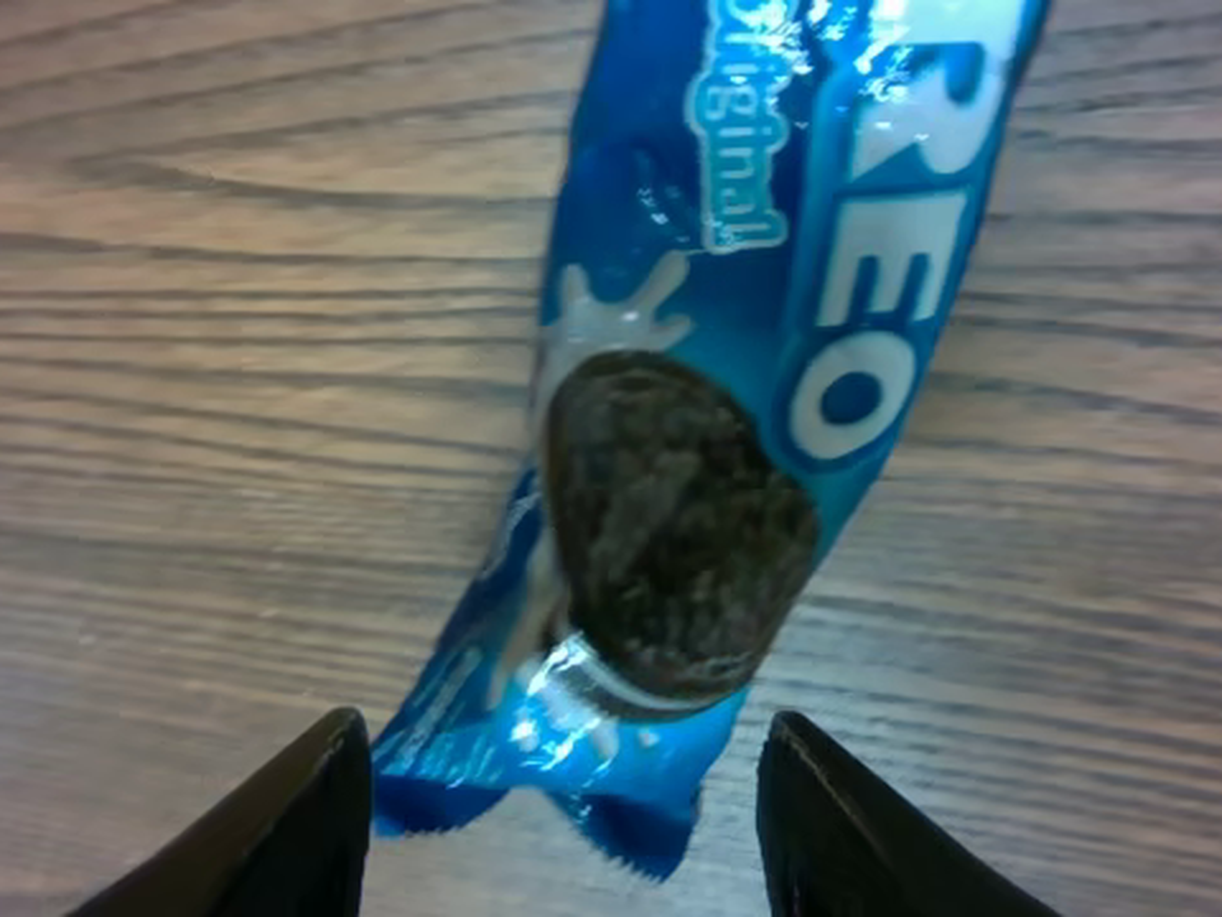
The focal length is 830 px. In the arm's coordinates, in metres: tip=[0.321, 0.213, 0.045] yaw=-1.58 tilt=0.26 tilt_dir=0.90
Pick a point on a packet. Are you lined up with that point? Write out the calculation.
Packet: pixel (790, 123)
Going straight down, the gripper lands at: (582, 691)
Error right in the picture ≈ 0.022 m
Error up in the picture ≈ 0.070 m
Picture right, in the arm's axes = (cos(yaw), sin(yaw)) = (cos(-1.58), sin(-1.58)) = (-0.009, -1.000)
Picture up, in the arm's axes = (-sin(yaw), cos(yaw)) = (1.000, -0.009)
Move = error right · picture right + error up · picture up = 0.022 · (-0.009, -1.000) + 0.070 · (1.000, -0.009) = (0.070, -0.023) m
New position = tip + move = (0.321, 0.213) + (0.070, -0.023) = (0.391, 0.190) m
Distance to move = √(0.070² + (-0.023)²) = 0.074 m
Lined up (within 0.02 m)? 0.074 ≥ 0.02, so no
